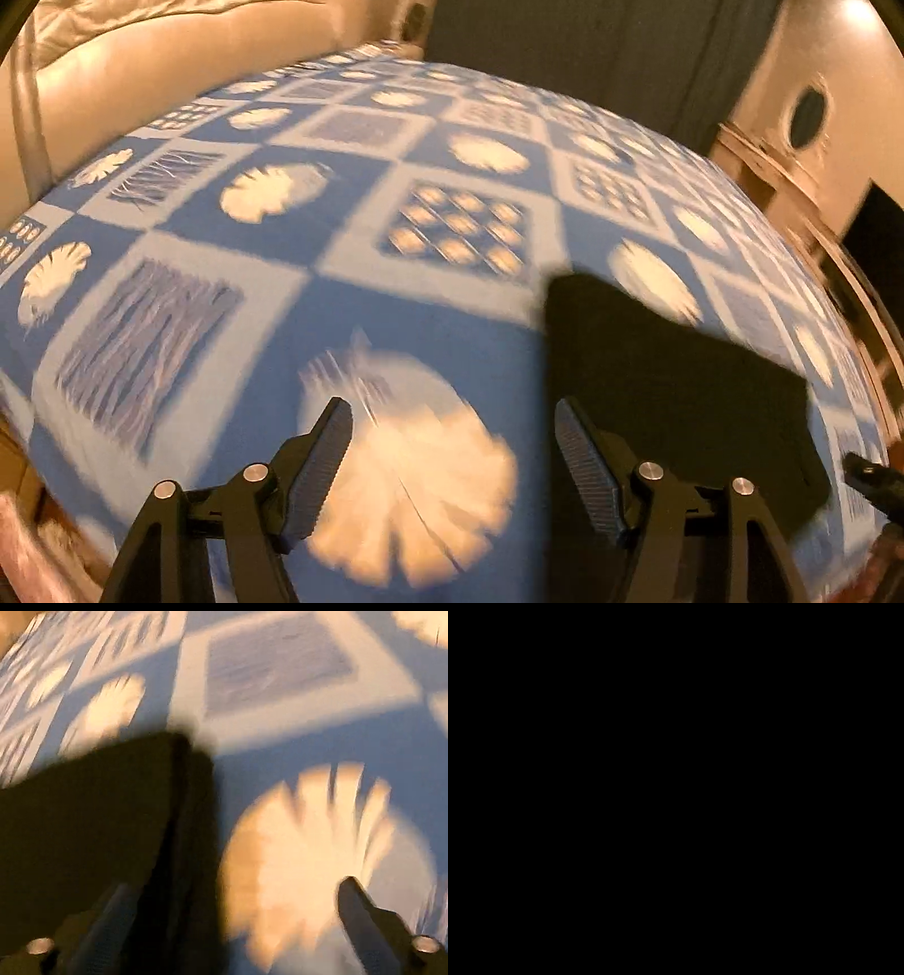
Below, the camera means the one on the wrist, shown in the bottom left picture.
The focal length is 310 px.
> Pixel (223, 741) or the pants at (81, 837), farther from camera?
pixel (223, 741)
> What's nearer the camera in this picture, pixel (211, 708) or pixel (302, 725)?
pixel (302, 725)
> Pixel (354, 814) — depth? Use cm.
18.3 cm
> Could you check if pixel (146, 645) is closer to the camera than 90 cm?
yes
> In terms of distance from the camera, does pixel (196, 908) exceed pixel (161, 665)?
no
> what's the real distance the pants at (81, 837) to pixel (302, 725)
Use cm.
18.2 cm
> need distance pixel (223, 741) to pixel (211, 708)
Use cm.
5.0 cm
